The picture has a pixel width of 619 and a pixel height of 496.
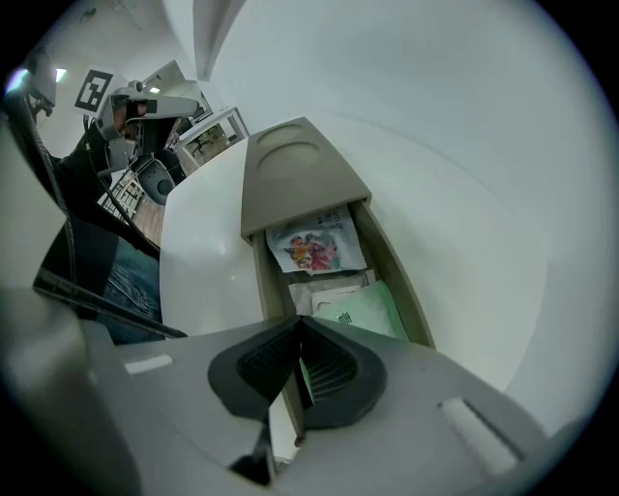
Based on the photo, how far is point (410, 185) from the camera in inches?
7.35

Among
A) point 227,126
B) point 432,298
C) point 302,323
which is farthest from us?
point 227,126

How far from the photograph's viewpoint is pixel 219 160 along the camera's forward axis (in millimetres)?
377

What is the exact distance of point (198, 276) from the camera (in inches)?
7.90

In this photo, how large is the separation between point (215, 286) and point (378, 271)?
0.212 meters

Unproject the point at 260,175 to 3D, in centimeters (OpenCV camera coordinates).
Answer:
(-5.4, -8.1, 15.7)

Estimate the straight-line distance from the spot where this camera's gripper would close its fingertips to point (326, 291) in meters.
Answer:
0.037

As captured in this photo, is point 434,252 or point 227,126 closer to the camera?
point 434,252

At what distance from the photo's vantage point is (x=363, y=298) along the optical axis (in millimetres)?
124

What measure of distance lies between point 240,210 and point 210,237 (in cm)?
7.2

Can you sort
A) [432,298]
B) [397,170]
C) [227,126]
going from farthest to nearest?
[227,126], [397,170], [432,298]

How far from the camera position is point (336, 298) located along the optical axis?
0.129 metres

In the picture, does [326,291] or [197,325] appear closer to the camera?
[326,291]

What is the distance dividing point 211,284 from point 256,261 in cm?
12.9

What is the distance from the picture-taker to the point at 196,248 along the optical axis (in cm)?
22.8

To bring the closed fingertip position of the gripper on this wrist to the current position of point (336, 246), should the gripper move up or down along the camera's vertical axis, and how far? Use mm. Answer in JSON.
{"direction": "up", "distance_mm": 52}

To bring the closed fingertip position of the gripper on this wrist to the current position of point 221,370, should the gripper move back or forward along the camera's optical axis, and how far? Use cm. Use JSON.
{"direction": "back", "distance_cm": 6.7}

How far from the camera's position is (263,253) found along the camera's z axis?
5.31 inches

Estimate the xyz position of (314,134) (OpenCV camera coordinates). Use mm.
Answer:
(11, -162, 182)

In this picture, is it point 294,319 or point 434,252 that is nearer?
point 294,319

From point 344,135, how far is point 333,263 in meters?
0.319

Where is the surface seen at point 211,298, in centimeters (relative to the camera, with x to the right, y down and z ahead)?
(-13.6, 7.5, 17.9)

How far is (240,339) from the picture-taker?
0.205ft

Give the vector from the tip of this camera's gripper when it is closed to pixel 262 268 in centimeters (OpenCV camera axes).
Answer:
(-3.1, -3.3, 1.4)

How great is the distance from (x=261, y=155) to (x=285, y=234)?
0.124 metres

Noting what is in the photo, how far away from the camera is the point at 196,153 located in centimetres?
292.7

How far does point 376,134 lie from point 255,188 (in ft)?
1.026
